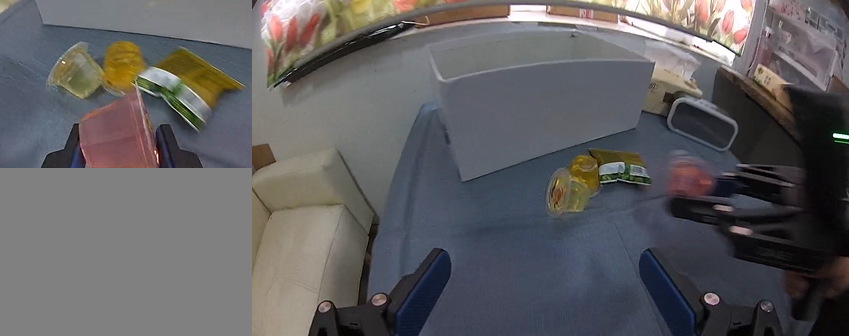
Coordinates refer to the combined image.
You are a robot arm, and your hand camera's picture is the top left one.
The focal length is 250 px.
Can you tell whether the orange-yellow jelly cup at (x=122, y=63) is broader than 6.4 centimetres?
no

Compare the depth of the orange-yellow jelly cup at (x=122, y=63) and the pink jelly cup at (x=120, y=140). Which is farther?
orange-yellow jelly cup

Tell me how far into the scene the yellow-green snack packet at (x=183, y=84) sits, measured from the camera. (Unit: centimeters)
18.5

